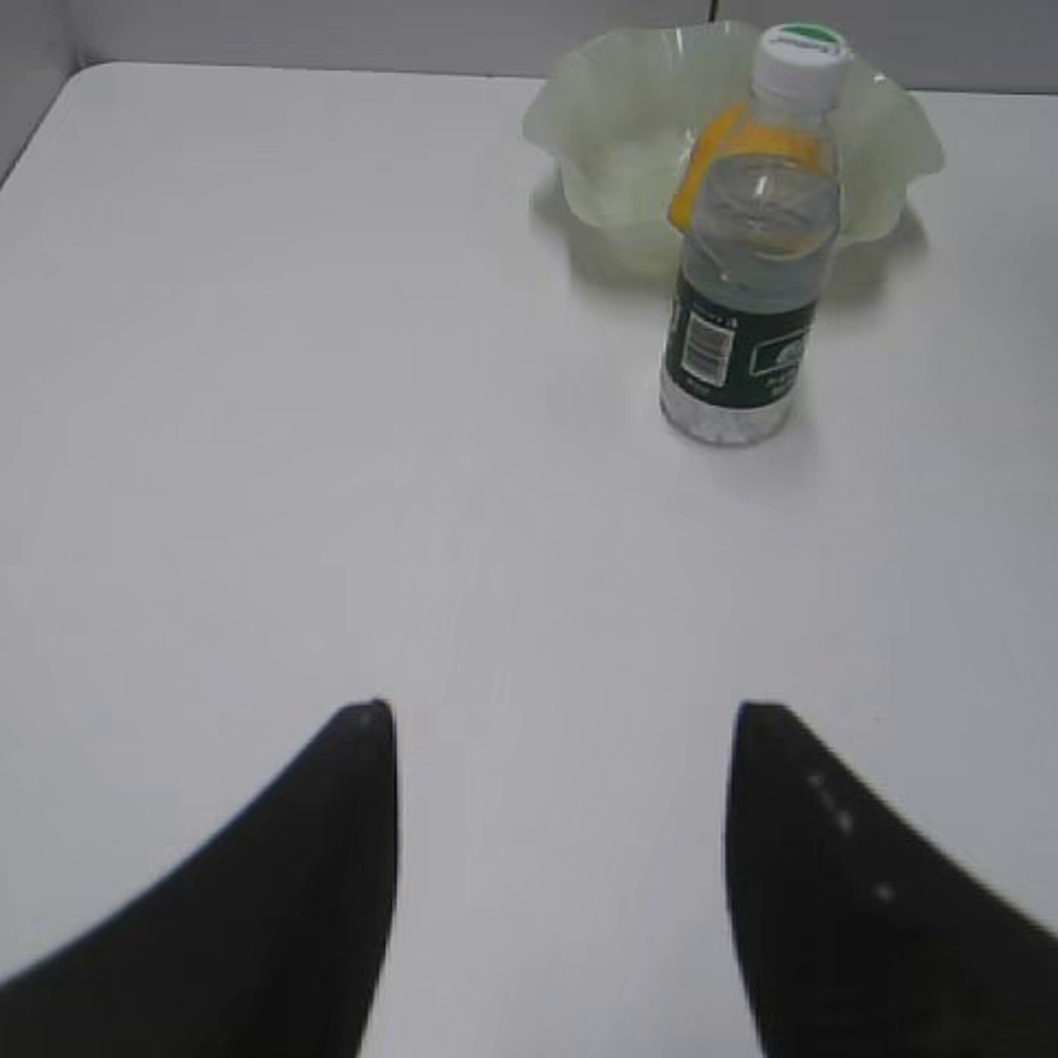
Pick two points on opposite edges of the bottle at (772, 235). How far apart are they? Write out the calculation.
Real span ≈ 5.3 cm
Endpoints: (691, 225), (831, 243)
Apparent span = √((831 − 691)² + (243 − 225)²) = 141 px
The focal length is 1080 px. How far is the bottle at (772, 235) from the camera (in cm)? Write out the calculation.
Distance = focal length × real span / apparent span = 1080 × 5.3 / 141 = 40.6 cm
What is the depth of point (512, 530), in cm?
44.4
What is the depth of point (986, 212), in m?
0.60
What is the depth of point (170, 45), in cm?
67.8
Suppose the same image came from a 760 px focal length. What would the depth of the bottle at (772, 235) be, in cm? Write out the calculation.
Distance = focal length × real span / apparent span = 760 × 5.3 / 141 = 28.6 cm
